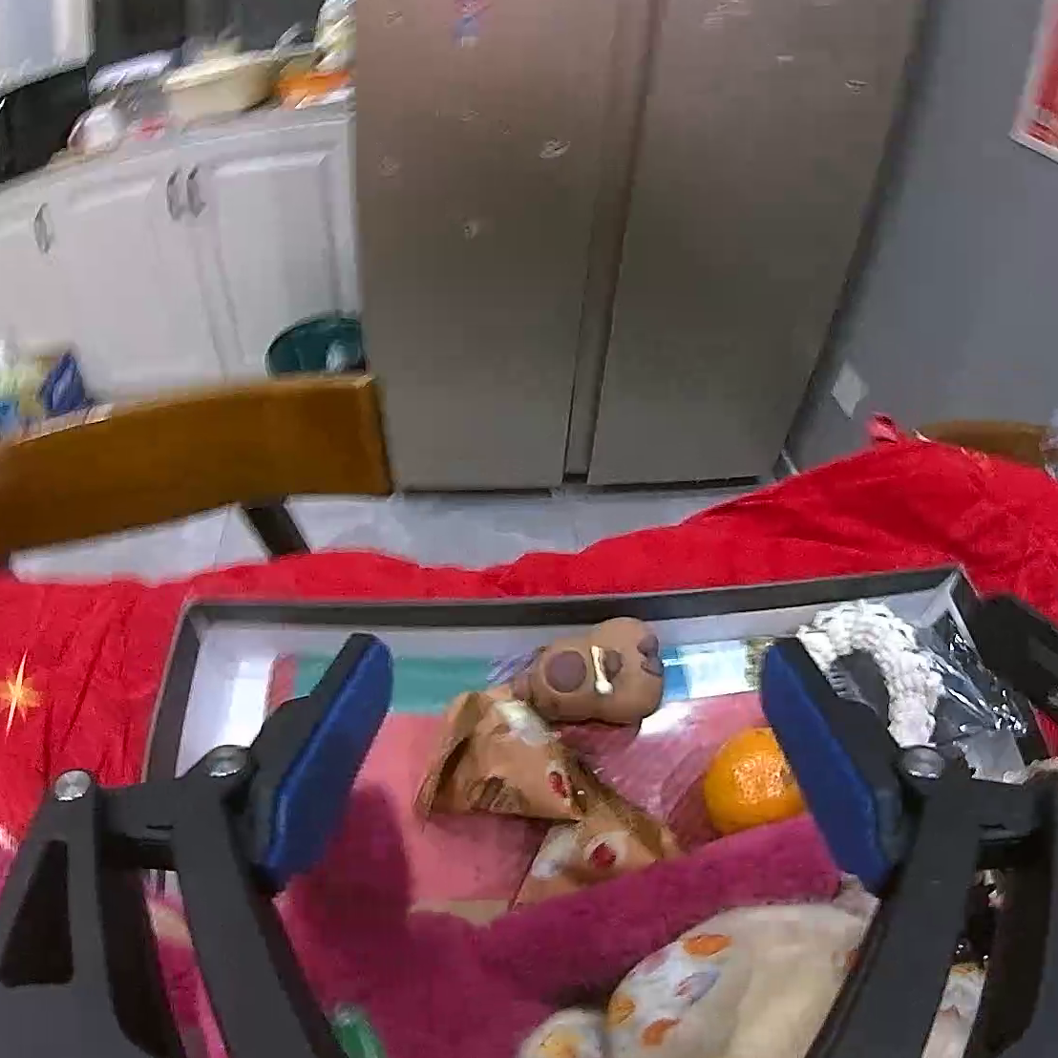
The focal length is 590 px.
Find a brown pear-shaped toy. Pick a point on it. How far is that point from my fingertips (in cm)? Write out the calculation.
Where the fingertips would meet: pixel (572, 631), depth ≈ 13.1 cm
Brown pear-shaped toy: pixel (609, 671), depth ≈ 17.5 cm
Forward = object depth − fingertip depth = 17.5 − 13.1 = 4.4 cm
Right of the fingertips ≈ 1.2 cm
Down from the fingertips ≈ 2.5 cm
Straight-line distance = √(forward² + right² + down²) = √(4.4² + 1.2² + 2.5²) = 5.2 cm
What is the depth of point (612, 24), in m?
0.660
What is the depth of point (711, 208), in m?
0.888
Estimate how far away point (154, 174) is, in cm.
96.2
